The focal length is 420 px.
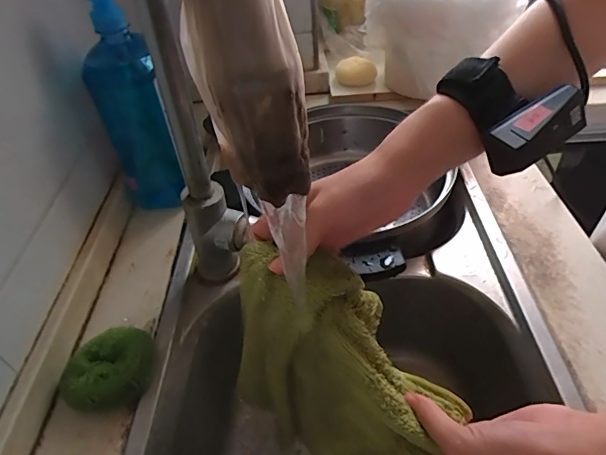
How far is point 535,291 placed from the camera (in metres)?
0.460

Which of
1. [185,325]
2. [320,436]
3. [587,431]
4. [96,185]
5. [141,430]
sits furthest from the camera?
[96,185]

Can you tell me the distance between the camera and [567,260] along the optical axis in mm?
483

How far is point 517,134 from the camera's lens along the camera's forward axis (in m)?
0.270

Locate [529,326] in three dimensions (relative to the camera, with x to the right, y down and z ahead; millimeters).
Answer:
(230, 101, 427)

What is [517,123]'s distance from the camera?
27.7 centimetres

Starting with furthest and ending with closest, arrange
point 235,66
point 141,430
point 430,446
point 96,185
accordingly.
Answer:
point 96,185 > point 141,430 > point 430,446 > point 235,66

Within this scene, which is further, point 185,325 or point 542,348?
point 185,325

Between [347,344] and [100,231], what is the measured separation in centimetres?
35.0

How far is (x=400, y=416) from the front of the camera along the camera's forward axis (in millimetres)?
285

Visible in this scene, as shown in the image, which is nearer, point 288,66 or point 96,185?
point 288,66

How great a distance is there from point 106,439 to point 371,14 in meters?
0.676

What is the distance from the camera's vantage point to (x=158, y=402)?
15.12 inches

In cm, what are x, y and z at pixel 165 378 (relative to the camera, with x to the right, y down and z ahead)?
(-13.2, 14.4, 40.3)

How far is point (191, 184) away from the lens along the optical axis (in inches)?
16.34

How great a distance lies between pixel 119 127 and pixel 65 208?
119mm

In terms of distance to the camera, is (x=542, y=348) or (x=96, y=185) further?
(x=96, y=185)

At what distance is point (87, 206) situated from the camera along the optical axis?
52.1 cm

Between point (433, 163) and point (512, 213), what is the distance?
29.5 centimetres

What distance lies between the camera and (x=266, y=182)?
0.182 m

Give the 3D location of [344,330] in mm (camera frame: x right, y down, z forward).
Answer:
(29, 72, 296)

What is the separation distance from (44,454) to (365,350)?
29.2cm

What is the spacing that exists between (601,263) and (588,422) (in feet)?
0.956
